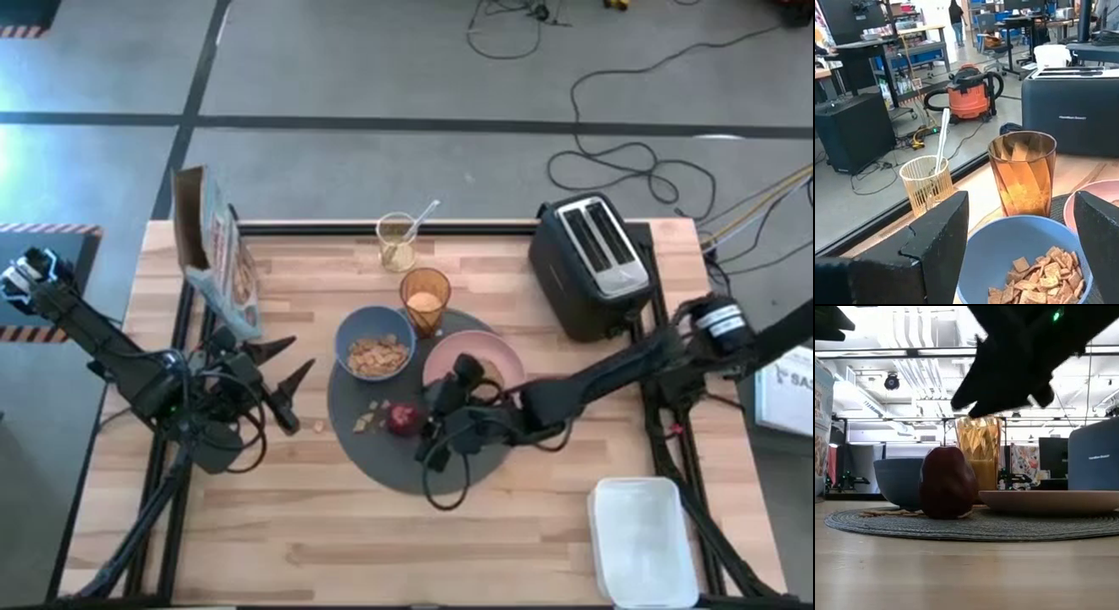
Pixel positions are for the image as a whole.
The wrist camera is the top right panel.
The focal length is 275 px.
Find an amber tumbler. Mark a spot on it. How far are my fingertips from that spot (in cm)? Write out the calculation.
Where the fingertips would meet: at (1022, 202), depth ≈ 11.0 cm
Amber tumbler: at (1022, 172), depth ≈ 34.1 cm
Forward = object depth − fingertip depth = 34.1 − 11.0 = 23.1 cm
Right of the fingertips ≈ 2.1 cm
Down from the fingertips ≈ 0.3 cm
Distance = √(forward² + right² + down²) = √(23.1² + 2.1² + 0.3²) = 23.2 cm
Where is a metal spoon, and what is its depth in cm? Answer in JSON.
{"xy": [943, 134], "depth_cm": 47.6}
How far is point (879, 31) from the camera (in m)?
3.123
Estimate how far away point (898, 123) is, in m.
3.484
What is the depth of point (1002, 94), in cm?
407.4
